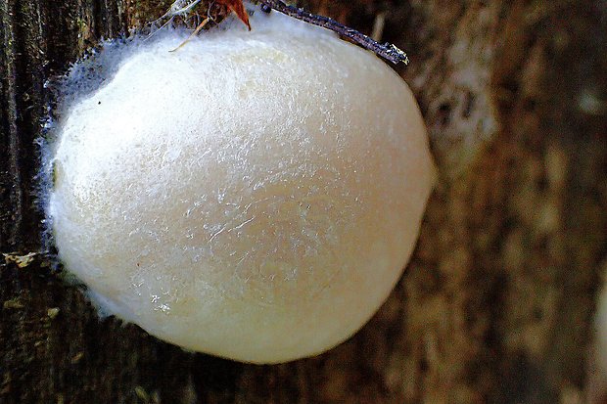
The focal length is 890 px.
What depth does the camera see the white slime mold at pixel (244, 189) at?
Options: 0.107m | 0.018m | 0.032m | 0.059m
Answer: 0.107m
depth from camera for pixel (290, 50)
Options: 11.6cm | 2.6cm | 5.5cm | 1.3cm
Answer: 11.6cm
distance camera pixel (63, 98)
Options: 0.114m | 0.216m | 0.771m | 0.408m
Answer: 0.114m
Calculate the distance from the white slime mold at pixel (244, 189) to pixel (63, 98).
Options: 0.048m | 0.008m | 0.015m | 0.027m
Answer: 0.027m
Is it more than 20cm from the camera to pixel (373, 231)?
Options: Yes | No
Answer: No
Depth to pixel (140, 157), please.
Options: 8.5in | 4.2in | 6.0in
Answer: 4.2in
